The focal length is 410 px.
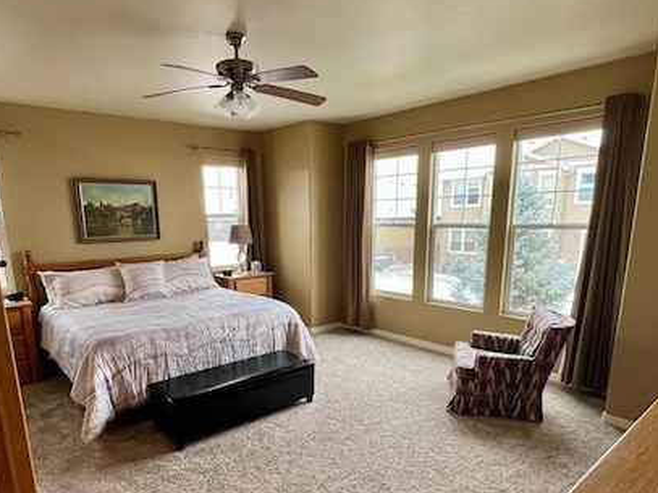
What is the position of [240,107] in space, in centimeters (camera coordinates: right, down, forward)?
(-59, -88, 275)

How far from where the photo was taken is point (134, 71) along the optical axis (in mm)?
3216

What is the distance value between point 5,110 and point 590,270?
5424 millimetres

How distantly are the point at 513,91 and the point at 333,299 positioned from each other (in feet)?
10.1

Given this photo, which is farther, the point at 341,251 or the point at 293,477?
the point at 341,251

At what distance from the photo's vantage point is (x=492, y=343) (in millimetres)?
3455

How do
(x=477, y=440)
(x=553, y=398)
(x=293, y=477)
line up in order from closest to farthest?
1. (x=293, y=477)
2. (x=477, y=440)
3. (x=553, y=398)

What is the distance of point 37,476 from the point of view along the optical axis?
2216 mm

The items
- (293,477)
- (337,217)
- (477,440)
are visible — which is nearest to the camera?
(293,477)

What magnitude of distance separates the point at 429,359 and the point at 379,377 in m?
0.78

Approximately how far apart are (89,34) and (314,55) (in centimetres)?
145

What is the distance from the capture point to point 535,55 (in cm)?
326

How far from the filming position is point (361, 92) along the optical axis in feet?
13.2

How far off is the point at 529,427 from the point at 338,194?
3.44 meters

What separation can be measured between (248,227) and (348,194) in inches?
52.1

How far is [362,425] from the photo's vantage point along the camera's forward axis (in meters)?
2.87

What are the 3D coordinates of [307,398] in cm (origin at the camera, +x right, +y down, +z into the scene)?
(-18, 125, 321)

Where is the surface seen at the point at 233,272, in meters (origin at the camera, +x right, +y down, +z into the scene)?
(-1.30, 0.38, 5.42)

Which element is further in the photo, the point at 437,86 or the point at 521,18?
the point at 437,86

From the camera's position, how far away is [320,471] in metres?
2.33

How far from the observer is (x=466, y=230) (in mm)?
4418

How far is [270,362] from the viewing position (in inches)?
123
